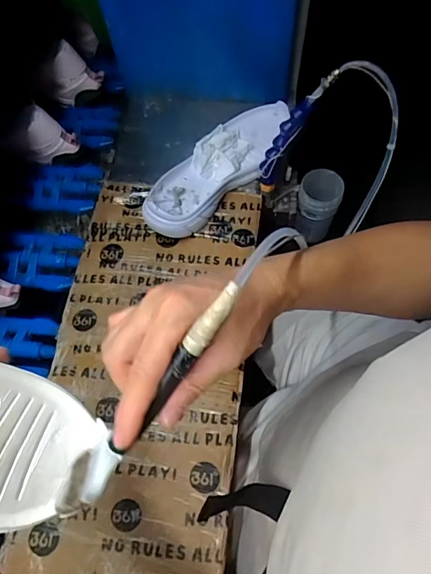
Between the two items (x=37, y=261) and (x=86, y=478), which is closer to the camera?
(x=86, y=478)

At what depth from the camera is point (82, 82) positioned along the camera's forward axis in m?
0.767

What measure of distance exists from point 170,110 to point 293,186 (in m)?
0.248

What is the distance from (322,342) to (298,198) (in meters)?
0.252

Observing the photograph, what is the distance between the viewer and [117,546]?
0.459 meters

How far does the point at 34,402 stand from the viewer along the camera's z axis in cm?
27.5

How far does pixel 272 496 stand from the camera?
1.166 feet

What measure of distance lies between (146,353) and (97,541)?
1.058 feet

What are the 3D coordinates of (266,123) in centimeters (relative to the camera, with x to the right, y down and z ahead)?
(8.1, -26.2, 68.3)

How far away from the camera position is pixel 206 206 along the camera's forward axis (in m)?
0.620

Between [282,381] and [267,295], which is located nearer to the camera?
[267,295]

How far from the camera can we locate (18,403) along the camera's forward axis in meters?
0.265

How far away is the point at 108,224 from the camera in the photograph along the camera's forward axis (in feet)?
2.092

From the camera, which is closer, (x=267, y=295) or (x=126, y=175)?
(x=267, y=295)

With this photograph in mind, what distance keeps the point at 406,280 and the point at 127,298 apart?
1.187ft

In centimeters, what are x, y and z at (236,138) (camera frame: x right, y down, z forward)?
(3.4, -23.3, 67.1)

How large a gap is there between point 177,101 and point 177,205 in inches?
9.42

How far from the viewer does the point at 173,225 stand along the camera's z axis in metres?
0.587

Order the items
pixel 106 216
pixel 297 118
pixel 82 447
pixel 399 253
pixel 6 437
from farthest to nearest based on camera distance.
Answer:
pixel 106 216 → pixel 297 118 → pixel 399 253 → pixel 82 447 → pixel 6 437

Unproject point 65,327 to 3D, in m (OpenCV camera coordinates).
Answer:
(-0.200, 0.054, 0.570)

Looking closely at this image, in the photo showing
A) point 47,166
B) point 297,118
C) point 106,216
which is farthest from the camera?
point 47,166

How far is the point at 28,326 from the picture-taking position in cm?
62.4
